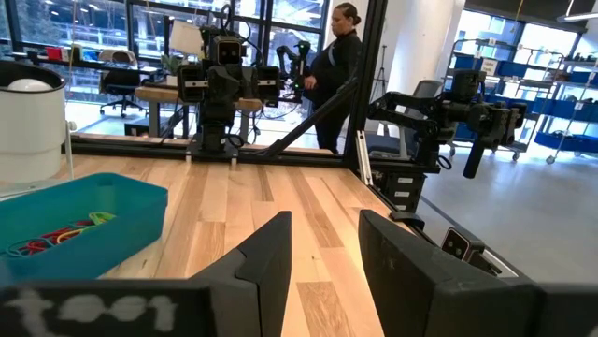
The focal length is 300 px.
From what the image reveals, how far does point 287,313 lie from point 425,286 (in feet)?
0.965

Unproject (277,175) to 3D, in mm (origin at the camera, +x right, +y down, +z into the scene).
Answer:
(-57, 9, 713)

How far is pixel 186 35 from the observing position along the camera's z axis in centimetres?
260.5

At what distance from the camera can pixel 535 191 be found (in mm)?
3563

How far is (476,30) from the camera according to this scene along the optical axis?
12.979ft

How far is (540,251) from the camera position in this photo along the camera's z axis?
2285mm

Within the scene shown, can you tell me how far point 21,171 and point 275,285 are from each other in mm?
552

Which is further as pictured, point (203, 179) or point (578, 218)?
point (578, 218)

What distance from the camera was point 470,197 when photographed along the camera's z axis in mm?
3153

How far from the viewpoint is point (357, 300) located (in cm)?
35.6

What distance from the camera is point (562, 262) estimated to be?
2.163m

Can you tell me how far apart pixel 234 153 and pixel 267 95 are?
0.208m

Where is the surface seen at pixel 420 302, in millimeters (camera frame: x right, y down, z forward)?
(26, 28, 65)

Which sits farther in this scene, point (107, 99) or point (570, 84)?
point (570, 84)

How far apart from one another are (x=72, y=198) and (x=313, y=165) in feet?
1.751

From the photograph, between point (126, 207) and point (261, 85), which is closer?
point (126, 207)

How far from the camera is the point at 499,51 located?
3981mm

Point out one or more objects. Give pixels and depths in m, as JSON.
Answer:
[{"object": "bin", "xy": [76, 220], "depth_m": 0.422}]
